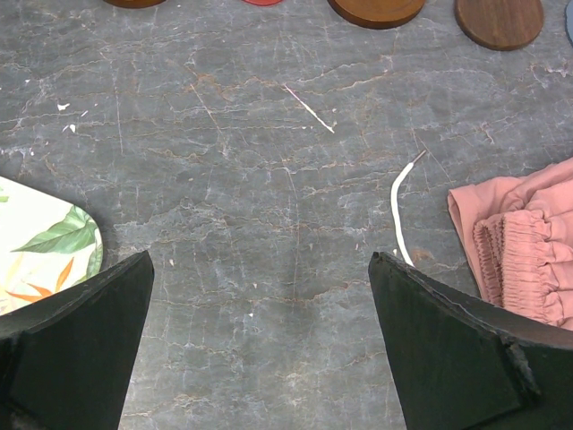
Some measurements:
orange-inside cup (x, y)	Not visible.
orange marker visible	No.
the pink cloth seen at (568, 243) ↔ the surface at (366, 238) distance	153 mm.
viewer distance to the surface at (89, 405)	93 mm.
